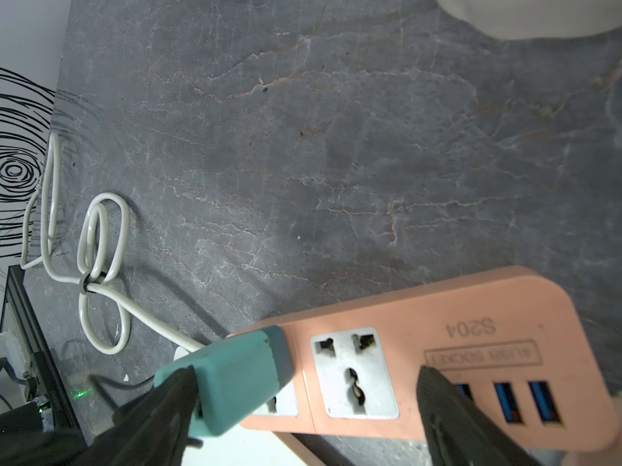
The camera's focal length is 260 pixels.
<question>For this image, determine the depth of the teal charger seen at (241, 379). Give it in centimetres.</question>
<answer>10.4 cm</answer>
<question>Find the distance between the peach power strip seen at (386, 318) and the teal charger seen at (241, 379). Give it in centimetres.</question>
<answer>6.2 cm</answer>
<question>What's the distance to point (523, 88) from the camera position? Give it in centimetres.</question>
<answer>10.8 cm</answer>
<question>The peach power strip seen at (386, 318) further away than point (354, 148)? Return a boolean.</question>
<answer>false</answer>
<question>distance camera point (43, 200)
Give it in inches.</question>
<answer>15.1 in</answer>
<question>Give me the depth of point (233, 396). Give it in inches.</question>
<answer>3.9 in</answer>
